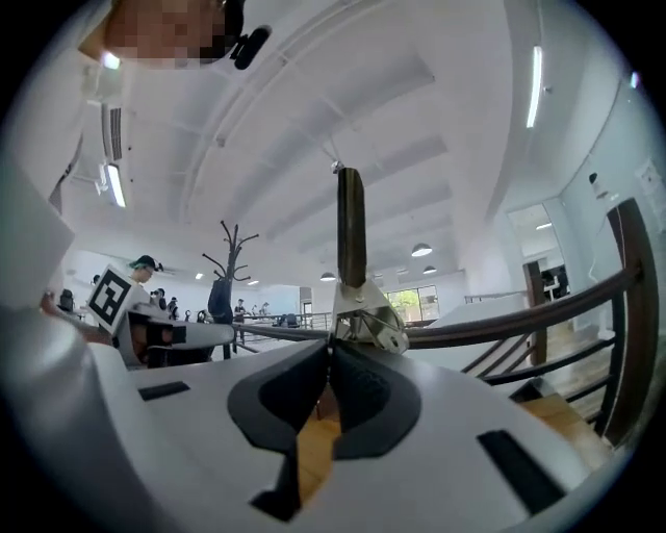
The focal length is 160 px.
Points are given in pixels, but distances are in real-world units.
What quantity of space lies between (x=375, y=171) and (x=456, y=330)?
134.46 inches

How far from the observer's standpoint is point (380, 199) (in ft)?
12.416

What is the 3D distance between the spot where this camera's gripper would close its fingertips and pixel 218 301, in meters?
0.945

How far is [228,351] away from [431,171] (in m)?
4.377

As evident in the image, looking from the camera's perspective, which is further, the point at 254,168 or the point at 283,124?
the point at 254,168

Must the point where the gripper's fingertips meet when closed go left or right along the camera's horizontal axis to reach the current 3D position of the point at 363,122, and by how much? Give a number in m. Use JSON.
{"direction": "right", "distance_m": 0.503}

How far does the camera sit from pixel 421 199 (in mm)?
3681

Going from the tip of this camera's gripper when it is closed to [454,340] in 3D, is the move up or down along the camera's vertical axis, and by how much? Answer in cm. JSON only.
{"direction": "down", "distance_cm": 22.8}

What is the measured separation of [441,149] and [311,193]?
297.8 centimetres

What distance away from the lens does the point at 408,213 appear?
13.987 ft

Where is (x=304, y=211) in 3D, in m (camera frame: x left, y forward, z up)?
(0.784, 4.149, 1.454)

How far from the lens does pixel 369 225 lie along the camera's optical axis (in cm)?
483.0

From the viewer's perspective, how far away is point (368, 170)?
2984mm

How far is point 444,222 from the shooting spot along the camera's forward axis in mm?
4439

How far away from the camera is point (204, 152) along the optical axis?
188.6 centimetres

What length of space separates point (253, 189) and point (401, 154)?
3.259m

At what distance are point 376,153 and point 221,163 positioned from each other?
298.4 cm

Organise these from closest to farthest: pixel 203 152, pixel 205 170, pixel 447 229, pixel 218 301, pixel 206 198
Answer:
1. pixel 218 301
2. pixel 203 152
3. pixel 205 170
4. pixel 206 198
5. pixel 447 229

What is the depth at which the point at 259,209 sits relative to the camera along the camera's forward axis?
3.860 metres

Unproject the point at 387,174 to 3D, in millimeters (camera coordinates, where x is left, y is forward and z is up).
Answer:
(-1199, 3062, 1982)

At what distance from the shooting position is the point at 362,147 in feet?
8.086

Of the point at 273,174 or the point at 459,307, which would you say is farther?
the point at 273,174

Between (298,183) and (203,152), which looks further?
(298,183)

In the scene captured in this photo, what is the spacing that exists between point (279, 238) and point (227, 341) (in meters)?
5.555

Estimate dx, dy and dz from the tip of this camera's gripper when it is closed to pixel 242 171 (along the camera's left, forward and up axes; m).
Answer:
(1.794, 2.515, 1.928)

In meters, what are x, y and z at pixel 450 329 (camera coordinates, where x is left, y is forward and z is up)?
(-0.436, 0.481, -0.241)

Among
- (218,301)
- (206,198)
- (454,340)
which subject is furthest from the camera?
(206,198)
